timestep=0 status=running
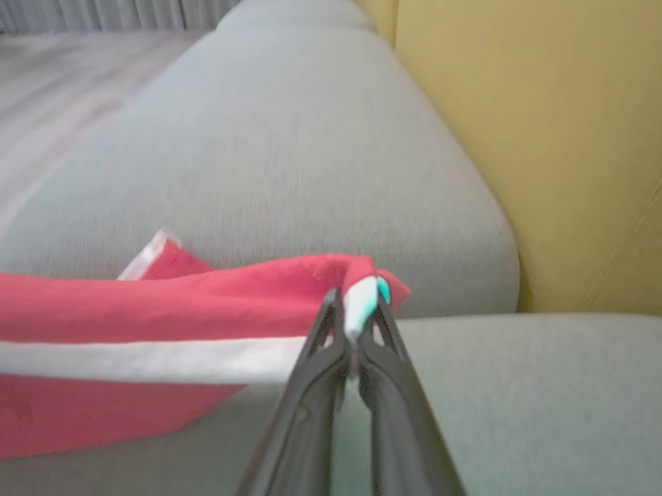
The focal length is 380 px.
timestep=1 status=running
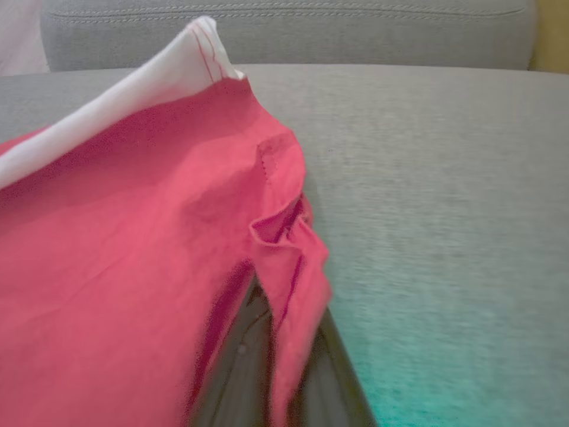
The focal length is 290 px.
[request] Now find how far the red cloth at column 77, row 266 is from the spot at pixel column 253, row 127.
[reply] 9 centimetres
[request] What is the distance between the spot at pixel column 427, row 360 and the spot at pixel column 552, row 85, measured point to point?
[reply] 20 centimetres
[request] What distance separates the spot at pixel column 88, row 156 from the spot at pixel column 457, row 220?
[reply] 16 centimetres
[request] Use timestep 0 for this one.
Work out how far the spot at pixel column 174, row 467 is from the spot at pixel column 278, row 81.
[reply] 61 centimetres
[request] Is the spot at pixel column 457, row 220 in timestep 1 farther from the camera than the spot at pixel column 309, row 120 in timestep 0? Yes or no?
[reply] No
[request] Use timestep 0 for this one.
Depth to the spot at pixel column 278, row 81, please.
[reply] 65 centimetres
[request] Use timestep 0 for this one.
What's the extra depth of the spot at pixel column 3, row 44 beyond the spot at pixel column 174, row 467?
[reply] 248 centimetres
